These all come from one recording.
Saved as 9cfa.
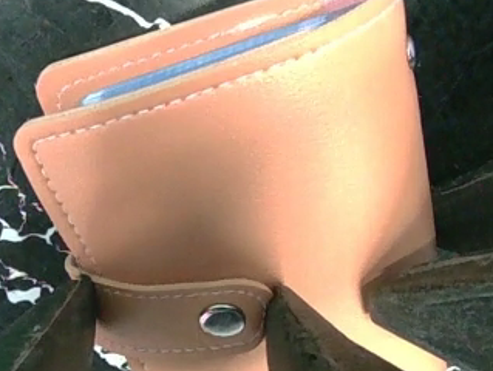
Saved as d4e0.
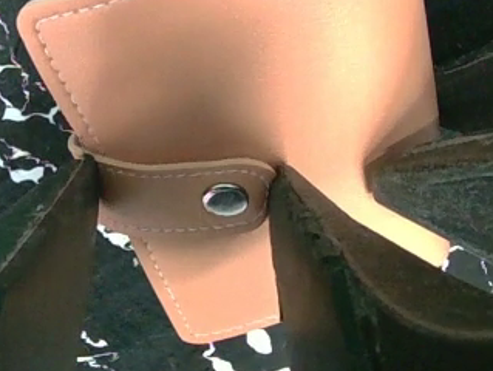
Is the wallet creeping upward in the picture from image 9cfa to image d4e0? yes
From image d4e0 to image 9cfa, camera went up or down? up
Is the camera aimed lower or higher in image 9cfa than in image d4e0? higher
